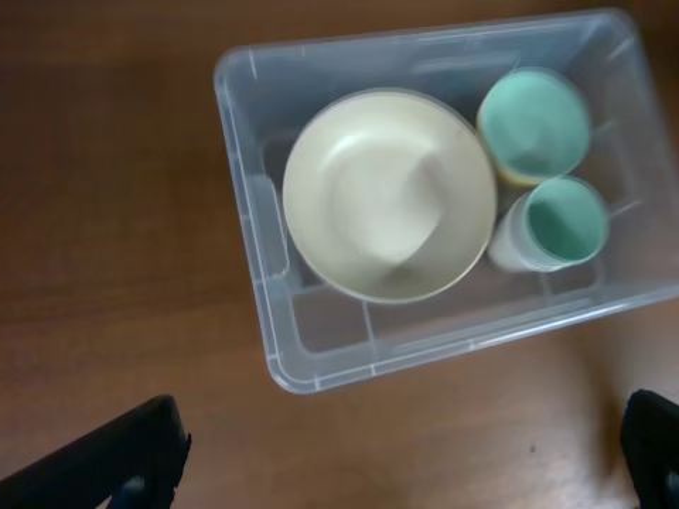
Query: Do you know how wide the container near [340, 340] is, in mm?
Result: approximately 274 millimetres
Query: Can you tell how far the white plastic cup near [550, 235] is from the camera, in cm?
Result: approximately 46.0 centimetres
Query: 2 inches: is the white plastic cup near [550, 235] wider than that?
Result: yes
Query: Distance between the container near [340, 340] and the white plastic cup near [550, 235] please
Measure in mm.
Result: approximately 239 millimetres
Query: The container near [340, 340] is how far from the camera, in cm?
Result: approximately 47.4 centimetres
